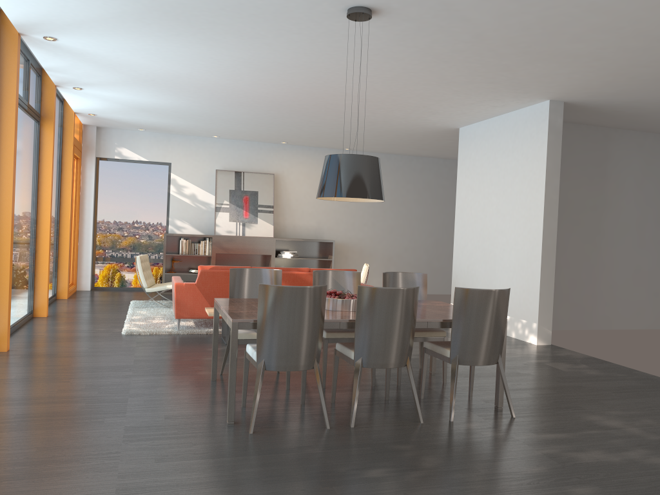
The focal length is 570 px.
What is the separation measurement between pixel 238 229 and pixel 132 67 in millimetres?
5203

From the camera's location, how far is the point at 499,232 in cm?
824

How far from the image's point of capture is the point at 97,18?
512 cm

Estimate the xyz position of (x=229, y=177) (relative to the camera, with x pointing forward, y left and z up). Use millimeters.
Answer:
(11654, 2044, 1324)

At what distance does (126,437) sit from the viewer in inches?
139

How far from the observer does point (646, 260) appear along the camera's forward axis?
916 cm

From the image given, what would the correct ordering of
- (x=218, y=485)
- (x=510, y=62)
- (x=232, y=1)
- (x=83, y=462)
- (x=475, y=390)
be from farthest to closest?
1. (x=510, y=62)
2. (x=475, y=390)
3. (x=232, y=1)
4. (x=83, y=462)
5. (x=218, y=485)

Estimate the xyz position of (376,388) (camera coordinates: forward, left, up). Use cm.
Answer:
(493, -40, -126)

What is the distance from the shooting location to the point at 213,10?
4.81m

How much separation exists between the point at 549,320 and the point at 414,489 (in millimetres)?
5025

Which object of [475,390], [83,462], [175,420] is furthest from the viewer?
[475,390]

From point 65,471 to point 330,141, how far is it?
913 centimetres

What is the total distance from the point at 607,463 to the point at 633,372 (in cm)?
296

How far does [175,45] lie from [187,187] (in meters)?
5.99

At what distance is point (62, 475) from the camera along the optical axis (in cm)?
297

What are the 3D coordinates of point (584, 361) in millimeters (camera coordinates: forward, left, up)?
(6481, -2891, -1347)

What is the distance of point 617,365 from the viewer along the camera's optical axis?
632cm

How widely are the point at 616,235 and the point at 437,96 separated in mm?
3916

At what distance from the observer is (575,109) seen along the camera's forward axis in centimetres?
778

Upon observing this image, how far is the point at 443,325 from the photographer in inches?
171

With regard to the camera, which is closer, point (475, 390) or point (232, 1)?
point (232, 1)

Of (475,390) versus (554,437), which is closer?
(554,437)

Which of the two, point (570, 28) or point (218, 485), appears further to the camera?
point (570, 28)
